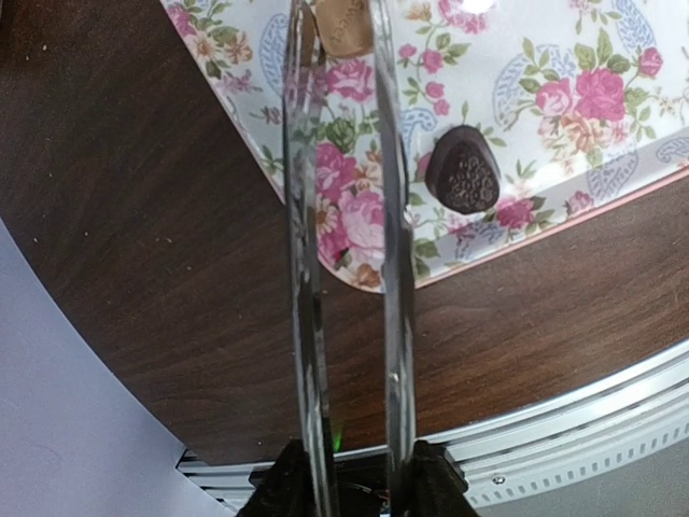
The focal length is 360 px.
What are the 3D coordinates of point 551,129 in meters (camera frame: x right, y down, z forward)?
(0.080, -0.056, 0.124)

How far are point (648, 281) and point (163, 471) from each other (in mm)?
480

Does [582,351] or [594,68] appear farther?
[582,351]

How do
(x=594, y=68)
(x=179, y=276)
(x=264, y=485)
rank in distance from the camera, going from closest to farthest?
(x=264, y=485)
(x=594, y=68)
(x=179, y=276)

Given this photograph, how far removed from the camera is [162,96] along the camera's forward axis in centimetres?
15.1

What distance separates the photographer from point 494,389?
203 millimetres

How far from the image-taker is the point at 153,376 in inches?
10.47

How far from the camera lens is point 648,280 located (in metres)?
0.151

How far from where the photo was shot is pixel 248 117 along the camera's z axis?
135 mm

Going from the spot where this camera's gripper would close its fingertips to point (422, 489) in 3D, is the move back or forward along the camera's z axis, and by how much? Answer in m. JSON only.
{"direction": "back", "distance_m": 0.022}

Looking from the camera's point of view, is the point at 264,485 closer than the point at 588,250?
Yes

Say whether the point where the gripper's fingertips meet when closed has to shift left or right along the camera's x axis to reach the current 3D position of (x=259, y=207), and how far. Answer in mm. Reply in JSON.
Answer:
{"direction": "left", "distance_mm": 47}

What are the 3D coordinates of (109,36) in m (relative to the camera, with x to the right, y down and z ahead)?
(-0.132, -0.125, 0.137)

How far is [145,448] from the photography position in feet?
1.062

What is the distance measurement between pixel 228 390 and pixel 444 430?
15.9 cm

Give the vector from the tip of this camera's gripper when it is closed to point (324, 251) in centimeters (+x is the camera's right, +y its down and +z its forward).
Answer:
(-1.4, -6.0, 6.2)

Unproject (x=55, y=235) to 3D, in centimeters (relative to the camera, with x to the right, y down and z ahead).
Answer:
(-22.9, -2.5, 21.3)

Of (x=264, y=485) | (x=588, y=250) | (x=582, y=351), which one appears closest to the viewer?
(x=264, y=485)

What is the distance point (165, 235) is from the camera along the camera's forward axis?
0.630 ft

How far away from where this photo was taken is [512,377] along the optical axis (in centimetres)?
19.6

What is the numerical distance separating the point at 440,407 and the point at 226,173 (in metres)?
0.188

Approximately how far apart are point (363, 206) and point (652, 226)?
146 mm

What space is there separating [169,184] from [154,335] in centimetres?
12.3

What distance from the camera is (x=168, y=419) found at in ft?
0.977

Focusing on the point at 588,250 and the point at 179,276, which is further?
the point at 179,276

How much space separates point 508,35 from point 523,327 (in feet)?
0.468

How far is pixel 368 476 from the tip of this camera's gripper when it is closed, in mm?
200
